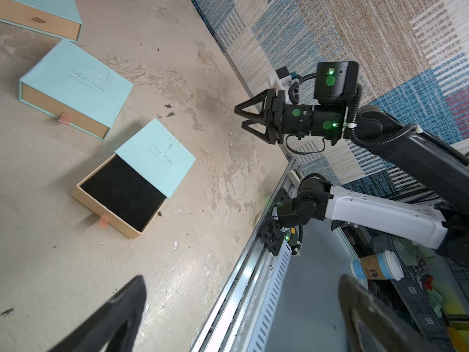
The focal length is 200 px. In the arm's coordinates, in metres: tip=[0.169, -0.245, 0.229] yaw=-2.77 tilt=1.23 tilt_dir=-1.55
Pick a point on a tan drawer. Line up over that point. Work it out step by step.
Tan drawer: pixel (17, 15)
Spot straight below the gripper: (111, 304)
Offset right in the image ≈ -0.214 m
Offset up in the image ≈ 0.280 m
Image right, in the arm's axes = (cos(yaw), sin(yaw)) = (cos(-2.77), sin(-2.77)) = (-0.932, -0.363)
Image up, in the arm's axes = (-sin(yaw), cos(yaw)) = (0.363, -0.932)
Move = offset right × image right + offset up × image up = -0.214 × (-0.932, -0.363) + 0.280 × (0.363, -0.932) = (0.301, -0.183) m
Goal = tip + move = (0.169, -0.245) + (0.301, -0.183) = (0.470, -0.428) m
Distance to move = √(0.301² + (-0.183)²) = 0.352 m
Lined up already (within 0.02 m)? 0.352 ≥ 0.02, so no
